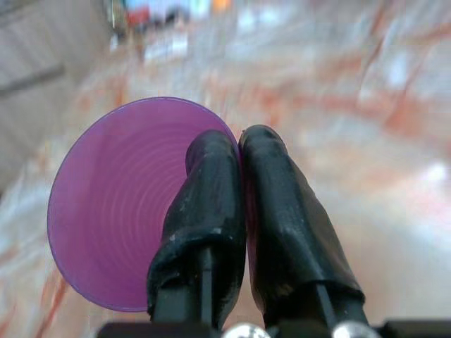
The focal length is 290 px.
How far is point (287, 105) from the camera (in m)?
0.32
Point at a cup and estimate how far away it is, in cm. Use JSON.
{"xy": [120, 204], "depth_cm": 11.2}
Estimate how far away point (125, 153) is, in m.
0.11
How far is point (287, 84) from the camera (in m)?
0.35
